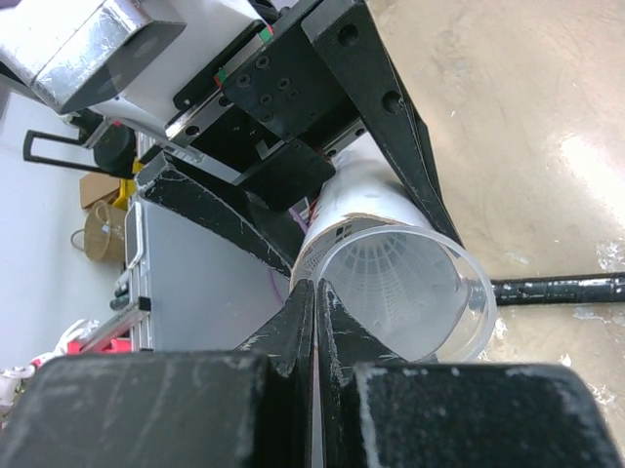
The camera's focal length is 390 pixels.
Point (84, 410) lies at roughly 0.031 m from the camera.
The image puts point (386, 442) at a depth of 0.029 m.
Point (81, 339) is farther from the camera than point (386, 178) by 0.672 m.
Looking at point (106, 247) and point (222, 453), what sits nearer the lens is point (222, 453).
